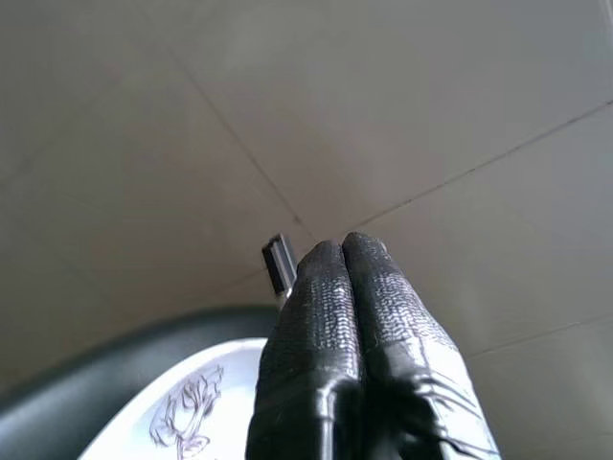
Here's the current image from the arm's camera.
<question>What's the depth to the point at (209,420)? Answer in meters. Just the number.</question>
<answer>0.165</answer>
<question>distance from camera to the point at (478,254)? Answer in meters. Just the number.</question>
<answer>0.347</answer>
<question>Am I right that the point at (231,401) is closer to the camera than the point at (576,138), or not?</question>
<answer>yes</answer>
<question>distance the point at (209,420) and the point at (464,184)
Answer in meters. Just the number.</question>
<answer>0.250</answer>
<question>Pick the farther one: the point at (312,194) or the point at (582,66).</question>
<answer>point at (312,194)</answer>
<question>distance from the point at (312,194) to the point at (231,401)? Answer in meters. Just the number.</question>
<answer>0.198</answer>
